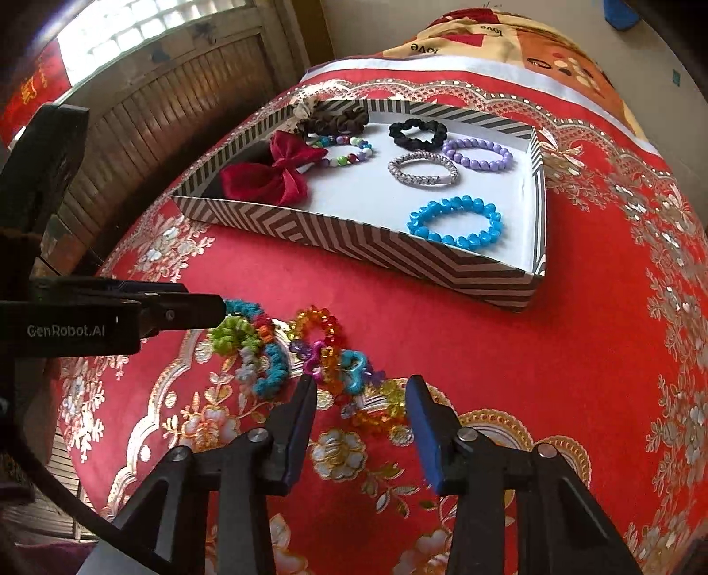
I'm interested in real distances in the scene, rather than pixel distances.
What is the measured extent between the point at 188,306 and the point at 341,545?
13.9cm

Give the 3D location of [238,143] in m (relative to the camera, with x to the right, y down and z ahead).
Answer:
(-0.146, -0.211, 0.269)

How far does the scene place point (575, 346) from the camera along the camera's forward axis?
0.404 feet

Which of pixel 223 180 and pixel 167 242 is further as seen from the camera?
pixel 167 242

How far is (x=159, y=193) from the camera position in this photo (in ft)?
1.353

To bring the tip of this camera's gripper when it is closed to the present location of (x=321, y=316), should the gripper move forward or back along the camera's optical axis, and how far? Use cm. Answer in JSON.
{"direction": "forward", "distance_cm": 2.4}

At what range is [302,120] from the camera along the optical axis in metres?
0.249

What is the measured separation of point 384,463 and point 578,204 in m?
0.269

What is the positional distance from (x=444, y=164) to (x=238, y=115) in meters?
0.581

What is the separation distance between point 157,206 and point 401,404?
0.415m

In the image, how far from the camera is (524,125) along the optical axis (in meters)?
0.195

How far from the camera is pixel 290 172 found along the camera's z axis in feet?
0.693

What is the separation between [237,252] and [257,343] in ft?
0.304

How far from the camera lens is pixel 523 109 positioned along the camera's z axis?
24.3 centimetres

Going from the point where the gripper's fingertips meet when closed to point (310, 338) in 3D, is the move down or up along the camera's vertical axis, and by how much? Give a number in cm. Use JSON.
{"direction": "up", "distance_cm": 2.3}

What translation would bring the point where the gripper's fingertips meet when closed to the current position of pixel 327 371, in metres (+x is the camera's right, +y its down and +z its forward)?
(-0.016, -0.007, 0.006)

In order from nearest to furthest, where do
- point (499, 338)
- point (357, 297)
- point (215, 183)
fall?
point (499, 338)
point (357, 297)
point (215, 183)

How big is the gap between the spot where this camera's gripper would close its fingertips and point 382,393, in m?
0.013

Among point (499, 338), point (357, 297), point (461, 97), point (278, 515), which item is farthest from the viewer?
point (461, 97)

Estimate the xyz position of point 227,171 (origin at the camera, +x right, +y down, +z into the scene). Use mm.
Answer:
(-110, -122, 192)

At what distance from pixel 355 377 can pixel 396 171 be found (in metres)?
0.172

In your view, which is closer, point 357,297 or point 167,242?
point 357,297

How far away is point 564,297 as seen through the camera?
0.456 ft

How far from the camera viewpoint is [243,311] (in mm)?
161

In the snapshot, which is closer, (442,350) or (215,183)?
(442,350)

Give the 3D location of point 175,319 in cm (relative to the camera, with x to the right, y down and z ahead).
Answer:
(-8.6, 0.3, 11.0)

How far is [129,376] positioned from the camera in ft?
0.545
